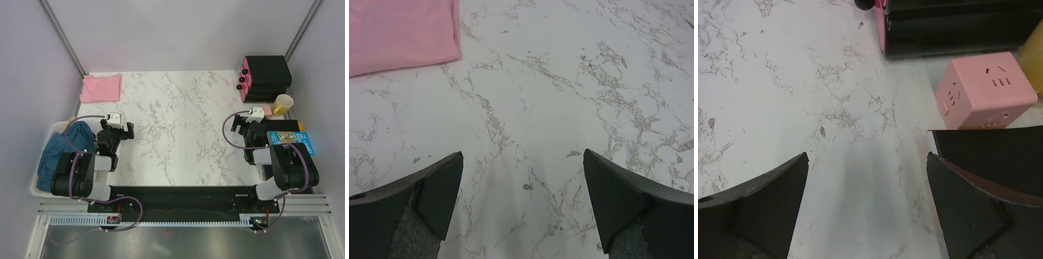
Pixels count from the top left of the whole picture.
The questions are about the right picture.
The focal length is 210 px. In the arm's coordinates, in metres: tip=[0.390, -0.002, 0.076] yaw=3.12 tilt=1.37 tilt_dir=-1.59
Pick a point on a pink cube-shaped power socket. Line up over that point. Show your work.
Pink cube-shaped power socket: pixel (986, 91)
Where the gripper would land: (868, 182)
Gap right in the picture ≈ 0.103 m
Gap up in the picture ≈ 0.060 m
Picture right, in the arm's axes = (cos(yaw), sin(yaw)) = (cos(3.12), sin(3.12)) = (-1.000, 0.022)
Picture up, in the arm's axes = (-sin(yaw), cos(yaw)) = (-0.022, -1.000)
Move = gap right · picture right + gap up · picture up = 0.103 · (-1.000, 0.022) + 0.060 · (-0.022, -1.000) = (-0.104, -0.058) m
Goal = tip + move = (0.390, -0.002) + (-0.104, -0.058) = (0.286, -0.060) m
Distance to move = √((-0.104)² + (-0.058)²) = 0.119 m
Lined up before moving (within 0.02 m)? 0.119 ≥ 0.02, so no
